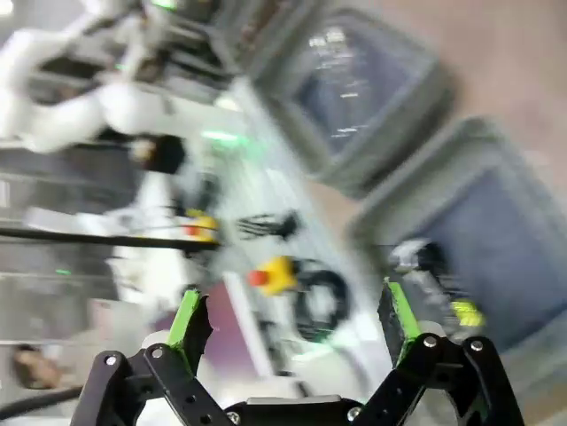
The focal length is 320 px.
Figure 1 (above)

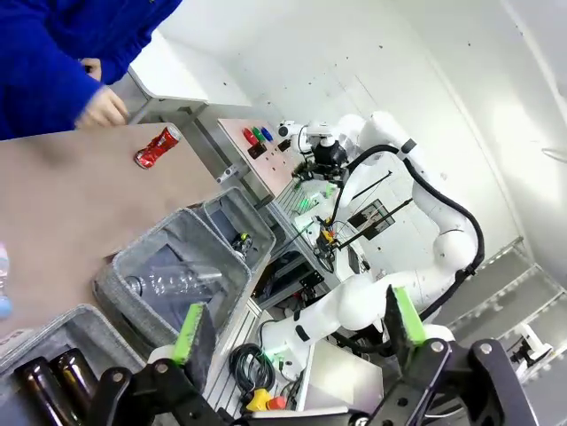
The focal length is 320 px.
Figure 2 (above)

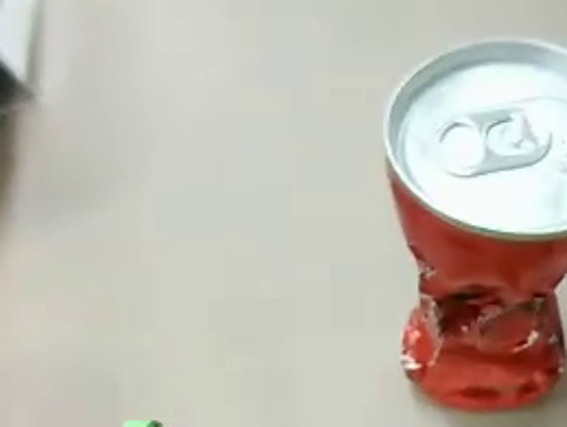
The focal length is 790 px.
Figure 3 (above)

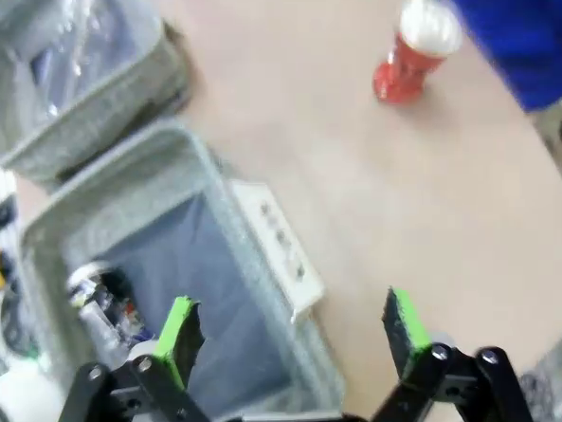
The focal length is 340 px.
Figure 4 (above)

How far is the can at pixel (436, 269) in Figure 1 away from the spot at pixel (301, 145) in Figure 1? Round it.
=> 27 cm
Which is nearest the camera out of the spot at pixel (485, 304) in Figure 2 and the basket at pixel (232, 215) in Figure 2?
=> the basket at pixel (232, 215) in Figure 2
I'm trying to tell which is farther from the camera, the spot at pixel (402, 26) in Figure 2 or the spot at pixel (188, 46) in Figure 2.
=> the spot at pixel (402, 26) in Figure 2
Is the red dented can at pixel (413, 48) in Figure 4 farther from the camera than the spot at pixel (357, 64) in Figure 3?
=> no
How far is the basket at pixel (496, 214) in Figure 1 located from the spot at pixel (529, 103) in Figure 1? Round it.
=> 14 cm
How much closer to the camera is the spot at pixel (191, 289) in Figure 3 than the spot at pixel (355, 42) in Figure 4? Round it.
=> 6 cm
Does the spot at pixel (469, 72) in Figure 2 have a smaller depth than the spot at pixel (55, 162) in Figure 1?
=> yes
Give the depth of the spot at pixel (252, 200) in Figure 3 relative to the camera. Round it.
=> 31 cm
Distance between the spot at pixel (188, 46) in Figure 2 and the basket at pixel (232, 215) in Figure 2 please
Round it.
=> 192 cm
